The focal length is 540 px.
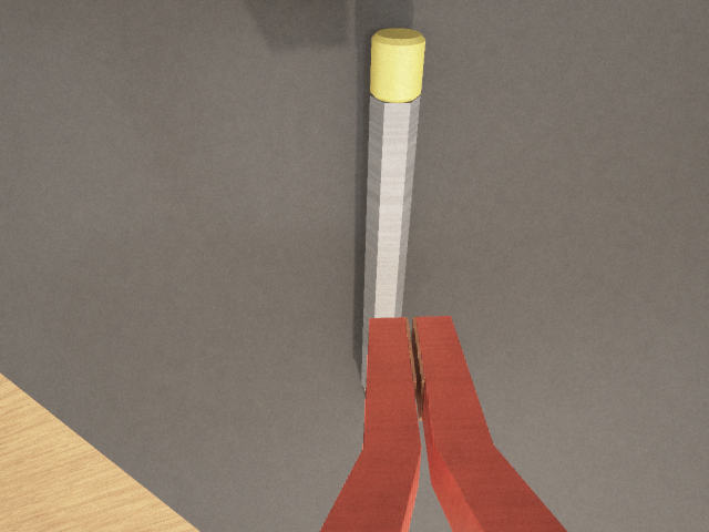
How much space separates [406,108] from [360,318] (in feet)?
0.228

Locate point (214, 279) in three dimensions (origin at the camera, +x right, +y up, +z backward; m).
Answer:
(-0.039, -0.004, -0.151)

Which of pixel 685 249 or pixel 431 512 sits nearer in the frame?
pixel 685 249

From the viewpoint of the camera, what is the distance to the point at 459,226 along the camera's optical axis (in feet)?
0.472

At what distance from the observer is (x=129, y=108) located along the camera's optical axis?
12.1 centimetres

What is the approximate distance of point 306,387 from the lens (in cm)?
17.9

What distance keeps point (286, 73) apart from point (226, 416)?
0.120 meters

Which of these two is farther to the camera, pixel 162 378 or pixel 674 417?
pixel 674 417

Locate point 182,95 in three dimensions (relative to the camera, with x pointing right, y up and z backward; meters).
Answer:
(-0.038, 0.038, -0.120)

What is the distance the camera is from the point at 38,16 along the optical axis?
109 mm

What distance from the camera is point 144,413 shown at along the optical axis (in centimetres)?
18.4

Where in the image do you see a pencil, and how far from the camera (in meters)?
(390, 170), 0.122 meters

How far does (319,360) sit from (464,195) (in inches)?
2.79

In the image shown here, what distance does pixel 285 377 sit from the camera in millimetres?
176

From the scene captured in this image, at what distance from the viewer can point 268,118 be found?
0.407 feet

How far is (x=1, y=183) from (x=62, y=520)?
2125 millimetres

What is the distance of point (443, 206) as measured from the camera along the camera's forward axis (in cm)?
14.0
